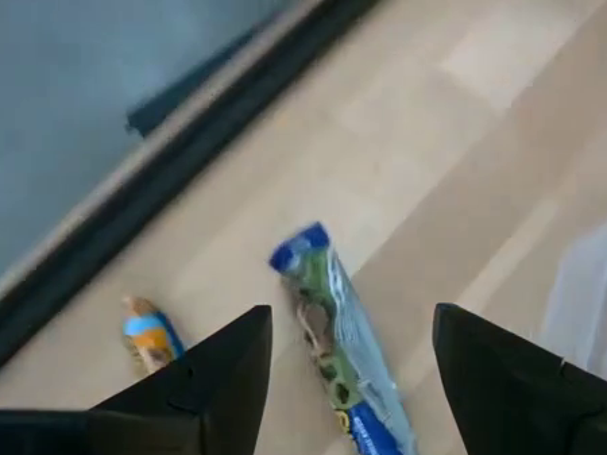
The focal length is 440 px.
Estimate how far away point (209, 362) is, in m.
0.072
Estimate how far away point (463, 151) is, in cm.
25.3
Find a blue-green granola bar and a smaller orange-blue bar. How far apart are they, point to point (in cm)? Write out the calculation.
Blue-green granola bar: at (339, 354), depth ≈ 20.2 cm
Smaller orange-blue bar: at (146, 335), depth ≈ 20.5 cm
Offset across the image ≈ 9.1 cm
Depth offset = 20.5 - 20.2 = 0.3 cm
Distance = √(offset across the image² + depth offset²) = √(9.1² + 0.3²) = 9.1 cm
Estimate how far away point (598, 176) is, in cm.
24.9
